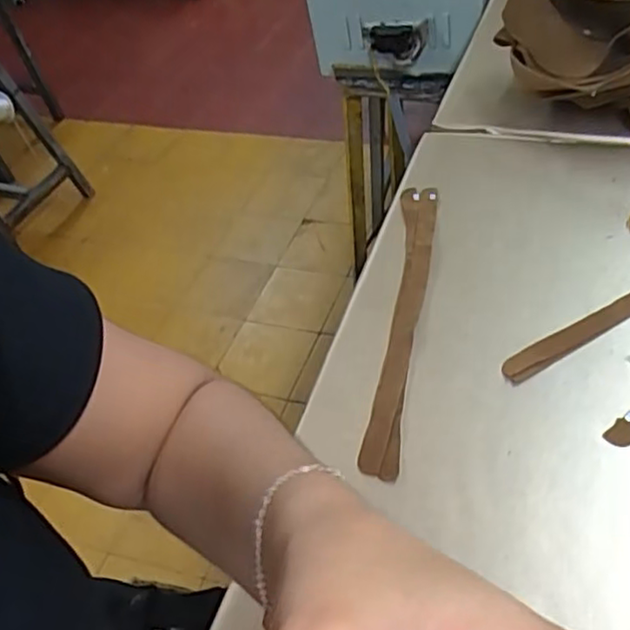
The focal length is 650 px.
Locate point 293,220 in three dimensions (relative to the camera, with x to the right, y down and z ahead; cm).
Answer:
(-5.3, -26.5, 183.6)

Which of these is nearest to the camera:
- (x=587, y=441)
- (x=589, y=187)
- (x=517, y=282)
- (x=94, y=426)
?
(x=94, y=426)

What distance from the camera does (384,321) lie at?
0.54 metres

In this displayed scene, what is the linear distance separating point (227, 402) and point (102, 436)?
0.214 feet

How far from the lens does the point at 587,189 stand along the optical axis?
0.61 meters

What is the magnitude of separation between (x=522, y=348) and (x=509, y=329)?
0.02 metres

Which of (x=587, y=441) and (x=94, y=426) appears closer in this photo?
(x=94, y=426)

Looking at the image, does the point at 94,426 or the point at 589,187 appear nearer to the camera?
the point at 94,426

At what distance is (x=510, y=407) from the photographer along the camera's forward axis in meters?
0.45

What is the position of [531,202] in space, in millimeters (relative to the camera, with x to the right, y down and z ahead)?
(215, -112, 620)

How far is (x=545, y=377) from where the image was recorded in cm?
46.5

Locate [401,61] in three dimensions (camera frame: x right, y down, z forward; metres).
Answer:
(0.151, -0.437, 1.112)

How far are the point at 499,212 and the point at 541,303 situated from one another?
13.3cm

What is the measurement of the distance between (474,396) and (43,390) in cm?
30.4

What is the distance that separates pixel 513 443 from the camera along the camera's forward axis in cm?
43.2

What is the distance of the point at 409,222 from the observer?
2.053 ft

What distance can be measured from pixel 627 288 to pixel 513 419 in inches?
6.55

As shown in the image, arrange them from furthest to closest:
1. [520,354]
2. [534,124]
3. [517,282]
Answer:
[534,124]
[517,282]
[520,354]

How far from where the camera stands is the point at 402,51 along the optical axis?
1.10m

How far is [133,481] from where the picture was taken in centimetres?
33.4

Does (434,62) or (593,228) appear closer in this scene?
(593,228)

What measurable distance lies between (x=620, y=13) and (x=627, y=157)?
0.16m

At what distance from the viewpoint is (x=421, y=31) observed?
42.80 inches
